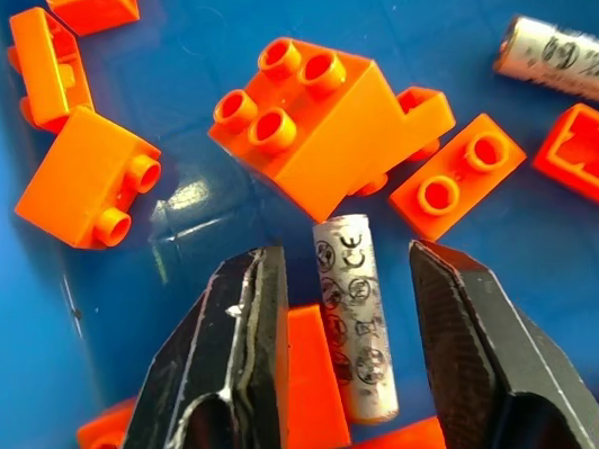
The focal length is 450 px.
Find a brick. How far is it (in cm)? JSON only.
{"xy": [312, 132], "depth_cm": 8.8}
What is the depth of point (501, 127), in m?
0.11
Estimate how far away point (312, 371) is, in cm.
9.8
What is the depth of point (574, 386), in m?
0.06
